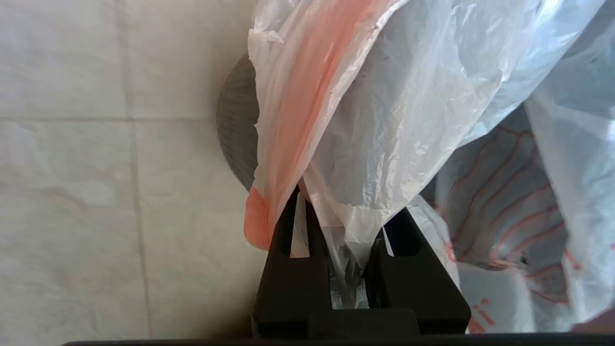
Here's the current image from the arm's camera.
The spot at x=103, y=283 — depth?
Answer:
around 42.1 cm
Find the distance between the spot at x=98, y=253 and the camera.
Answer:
around 40.4 cm
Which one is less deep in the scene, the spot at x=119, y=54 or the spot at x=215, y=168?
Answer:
the spot at x=119, y=54
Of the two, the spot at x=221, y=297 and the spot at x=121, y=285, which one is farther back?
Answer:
the spot at x=221, y=297
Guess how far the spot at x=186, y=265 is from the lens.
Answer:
around 47.2 cm
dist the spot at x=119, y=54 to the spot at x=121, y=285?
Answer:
around 30.6 cm
